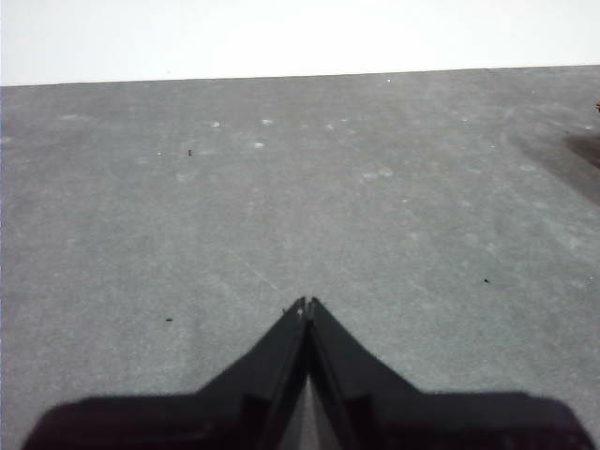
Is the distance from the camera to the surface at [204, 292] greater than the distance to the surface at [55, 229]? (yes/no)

No

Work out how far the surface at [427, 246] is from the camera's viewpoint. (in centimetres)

33.9 centimeters

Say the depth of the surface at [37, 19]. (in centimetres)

60.7 centimeters

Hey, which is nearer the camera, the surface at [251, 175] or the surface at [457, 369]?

The surface at [457, 369]

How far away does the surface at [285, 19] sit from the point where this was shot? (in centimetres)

66.6 centimeters

